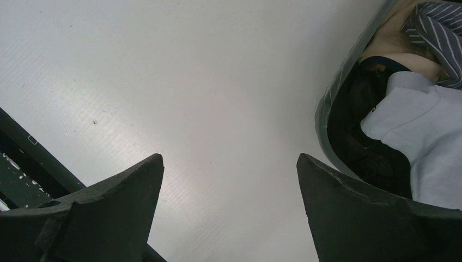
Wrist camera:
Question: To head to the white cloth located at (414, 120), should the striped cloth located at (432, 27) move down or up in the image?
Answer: down

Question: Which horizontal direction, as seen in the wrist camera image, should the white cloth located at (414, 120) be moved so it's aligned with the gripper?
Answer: left

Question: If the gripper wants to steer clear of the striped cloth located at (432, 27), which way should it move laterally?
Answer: left

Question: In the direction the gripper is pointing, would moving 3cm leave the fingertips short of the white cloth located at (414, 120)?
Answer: yes

